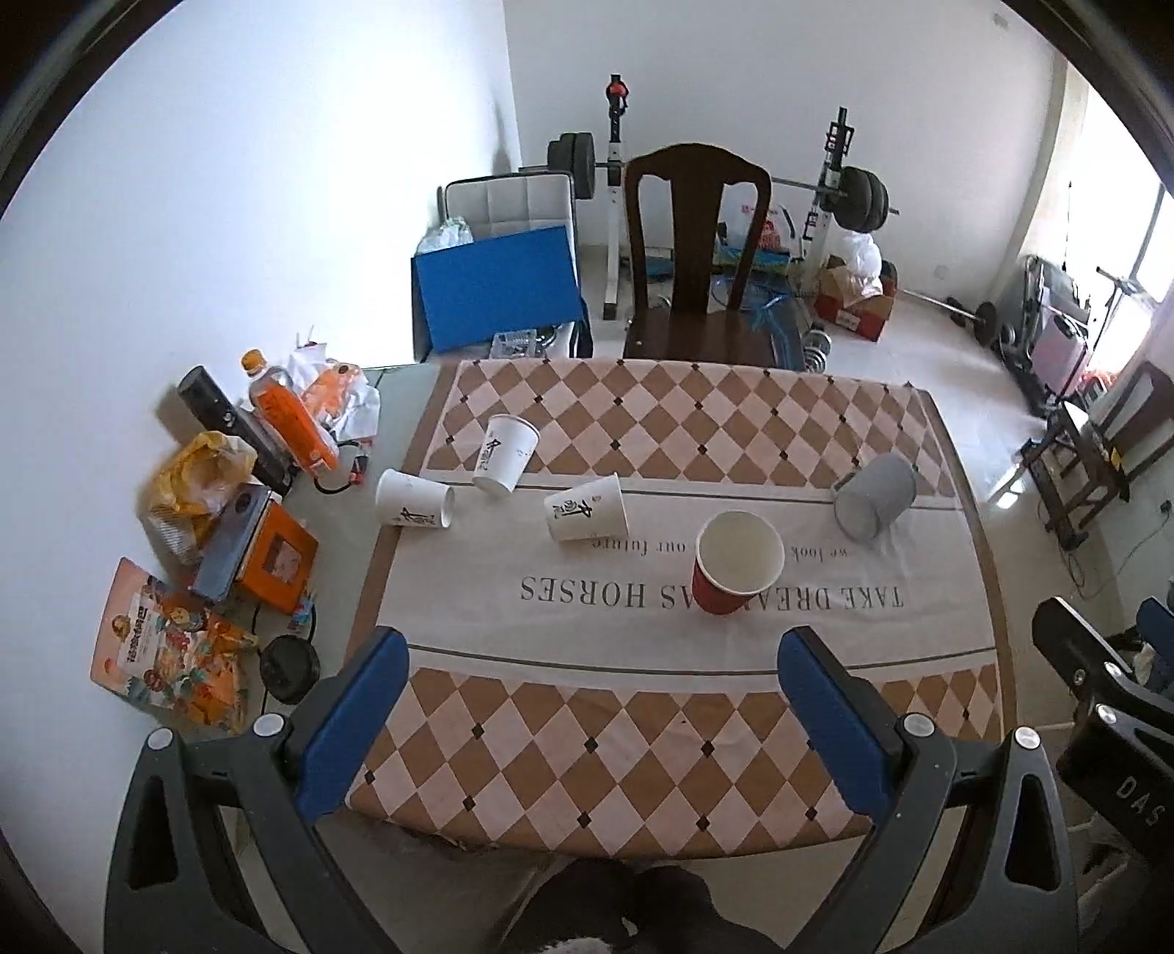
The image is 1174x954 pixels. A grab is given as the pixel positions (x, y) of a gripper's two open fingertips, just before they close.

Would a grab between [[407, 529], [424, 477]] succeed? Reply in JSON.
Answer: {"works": true}

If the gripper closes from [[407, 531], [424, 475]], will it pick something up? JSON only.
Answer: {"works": true}

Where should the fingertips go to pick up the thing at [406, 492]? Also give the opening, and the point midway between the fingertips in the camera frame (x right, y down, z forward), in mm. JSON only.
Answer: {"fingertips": [[406, 530], [423, 476]], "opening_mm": 80, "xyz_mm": [-220, 6, 540]}

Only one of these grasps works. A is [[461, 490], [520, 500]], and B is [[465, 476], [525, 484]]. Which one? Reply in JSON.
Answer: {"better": "B", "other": "slips"}

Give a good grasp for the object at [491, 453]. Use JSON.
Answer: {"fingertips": [[476, 449], [533, 462]]}

